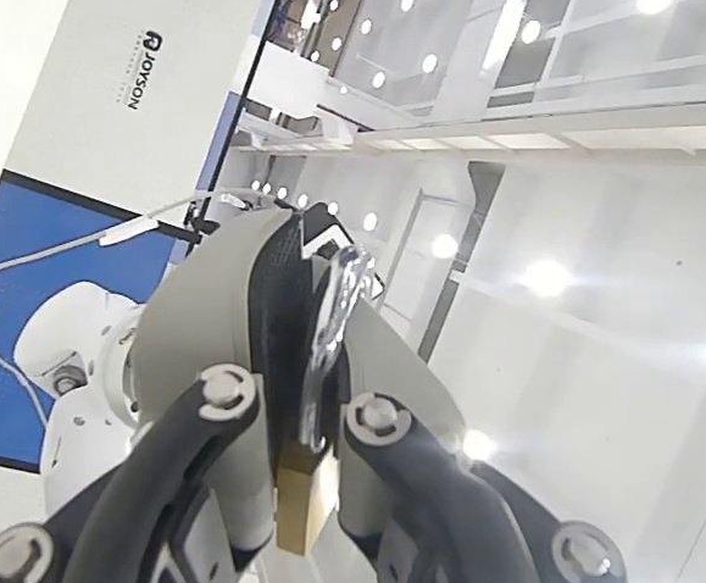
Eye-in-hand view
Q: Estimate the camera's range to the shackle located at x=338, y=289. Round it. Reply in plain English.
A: The range from the camera to the shackle located at x=338, y=289 is 5 in.
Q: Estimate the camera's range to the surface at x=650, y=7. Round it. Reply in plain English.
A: The range from the camera to the surface at x=650, y=7 is 186 in.
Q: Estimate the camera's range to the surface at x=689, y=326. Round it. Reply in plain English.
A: The range from the camera to the surface at x=689, y=326 is 173 in.
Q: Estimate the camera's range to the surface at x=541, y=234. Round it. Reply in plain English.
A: The range from the camera to the surface at x=541, y=234 is 218 in.
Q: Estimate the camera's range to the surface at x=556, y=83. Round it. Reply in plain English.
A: The range from the camera to the surface at x=556, y=83 is 213 in.
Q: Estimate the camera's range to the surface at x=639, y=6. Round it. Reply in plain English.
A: The range from the camera to the surface at x=639, y=6 is 189 in.
